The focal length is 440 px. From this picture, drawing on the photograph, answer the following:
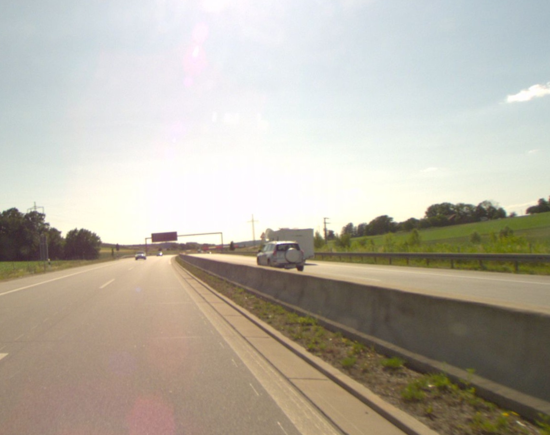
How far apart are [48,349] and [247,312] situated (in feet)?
17.6

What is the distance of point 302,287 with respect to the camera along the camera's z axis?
9716 mm

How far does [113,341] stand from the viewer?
7.36m

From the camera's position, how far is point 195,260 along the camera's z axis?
3610cm

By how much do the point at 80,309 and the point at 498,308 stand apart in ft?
33.0

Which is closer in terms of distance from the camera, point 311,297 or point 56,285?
point 311,297

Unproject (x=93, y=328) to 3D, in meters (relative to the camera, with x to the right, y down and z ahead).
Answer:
(-3.91, 2.35, 8.65)

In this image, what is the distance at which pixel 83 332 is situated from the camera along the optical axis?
809cm

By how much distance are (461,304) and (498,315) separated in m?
1.81

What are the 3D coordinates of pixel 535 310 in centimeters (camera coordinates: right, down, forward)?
(510, 200, 1104)

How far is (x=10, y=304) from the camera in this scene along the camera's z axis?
1214cm

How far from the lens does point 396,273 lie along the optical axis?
2300 centimetres

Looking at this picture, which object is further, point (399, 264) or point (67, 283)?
point (399, 264)

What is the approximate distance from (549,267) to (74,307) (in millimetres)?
20194

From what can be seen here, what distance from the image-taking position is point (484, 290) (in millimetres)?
15080

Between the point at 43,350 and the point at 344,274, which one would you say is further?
the point at 344,274

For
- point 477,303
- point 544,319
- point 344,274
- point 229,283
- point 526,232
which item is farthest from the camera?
point 526,232

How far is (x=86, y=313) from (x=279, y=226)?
2706cm

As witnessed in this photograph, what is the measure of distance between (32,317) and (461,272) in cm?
1987

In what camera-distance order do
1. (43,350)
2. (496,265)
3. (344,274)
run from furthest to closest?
(496,265), (344,274), (43,350)

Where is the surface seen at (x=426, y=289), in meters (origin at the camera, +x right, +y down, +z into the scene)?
(4.28, 2.28, 15.29)

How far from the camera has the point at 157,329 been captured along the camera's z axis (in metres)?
8.73

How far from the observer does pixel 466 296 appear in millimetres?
13602
